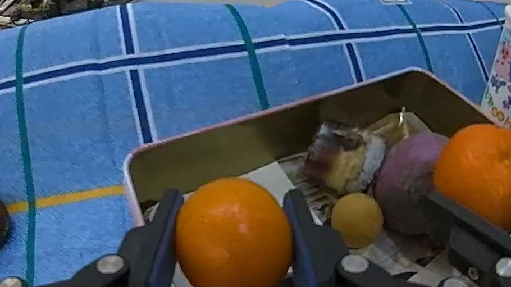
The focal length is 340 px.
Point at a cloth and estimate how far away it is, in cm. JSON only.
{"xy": [74, 89], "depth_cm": 20.0}
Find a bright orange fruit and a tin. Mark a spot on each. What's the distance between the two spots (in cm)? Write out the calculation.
Bright orange fruit: at (233, 238), depth ≈ 8.9 cm
Tin: at (153, 158), depth ≈ 15.2 cm
Difference in the image plane ≈ 3.9 cm
Depth difference = 15.2 − 8.9 = 6.3 cm
Straight-line distance = √(difference in the image plane² + depth difference²) = √(3.9² + 6.3²) = 7.4 cm
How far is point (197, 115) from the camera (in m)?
0.21
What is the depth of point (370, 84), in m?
0.20
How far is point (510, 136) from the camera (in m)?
0.10
